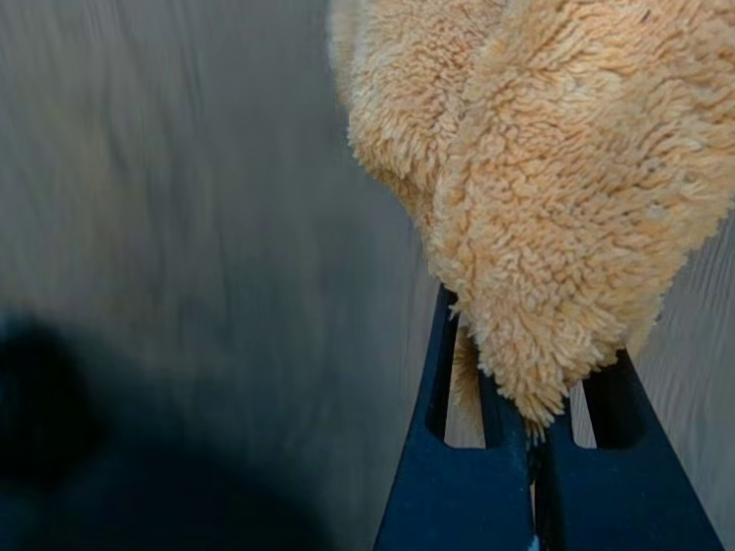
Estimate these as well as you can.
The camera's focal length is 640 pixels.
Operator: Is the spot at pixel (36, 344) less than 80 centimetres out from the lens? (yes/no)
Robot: yes
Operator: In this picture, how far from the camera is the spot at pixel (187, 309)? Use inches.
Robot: Around 18.9 inches.
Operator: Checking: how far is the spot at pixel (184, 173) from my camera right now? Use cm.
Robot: I'd say 42.4 centimetres.
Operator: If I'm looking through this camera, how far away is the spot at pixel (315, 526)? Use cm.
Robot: 55.7 centimetres or so.
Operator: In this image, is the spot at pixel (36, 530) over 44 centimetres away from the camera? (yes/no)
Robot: no
